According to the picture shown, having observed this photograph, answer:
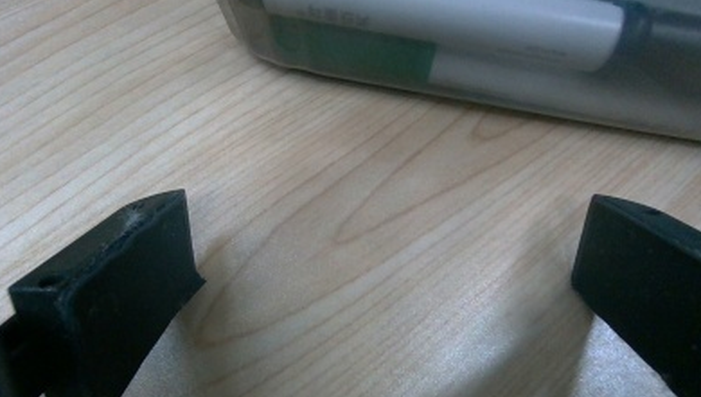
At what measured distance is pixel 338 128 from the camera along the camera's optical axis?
117 mm

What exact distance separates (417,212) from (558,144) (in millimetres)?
49

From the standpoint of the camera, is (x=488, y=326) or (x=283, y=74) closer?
(x=488, y=326)

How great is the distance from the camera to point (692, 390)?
0.06 m

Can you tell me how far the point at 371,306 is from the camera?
0.10 metres

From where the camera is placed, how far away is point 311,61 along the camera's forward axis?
4.31 inches

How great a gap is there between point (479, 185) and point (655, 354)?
5.5 cm

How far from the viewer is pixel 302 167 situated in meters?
0.11

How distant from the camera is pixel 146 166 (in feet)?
0.36

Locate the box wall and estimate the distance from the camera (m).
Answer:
[470, 78], 0.105 m

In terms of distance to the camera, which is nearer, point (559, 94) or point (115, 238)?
point (115, 238)

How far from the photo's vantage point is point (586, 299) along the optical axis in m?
0.09

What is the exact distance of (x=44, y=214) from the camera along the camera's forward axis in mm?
104

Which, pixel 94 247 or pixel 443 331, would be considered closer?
pixel 94 247

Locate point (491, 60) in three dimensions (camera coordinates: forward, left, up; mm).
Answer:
(98, -36, 35)

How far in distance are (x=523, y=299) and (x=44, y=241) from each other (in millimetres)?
125

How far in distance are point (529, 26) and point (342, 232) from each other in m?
0.07

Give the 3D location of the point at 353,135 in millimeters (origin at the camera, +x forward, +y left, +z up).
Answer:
(116, -1, 19)
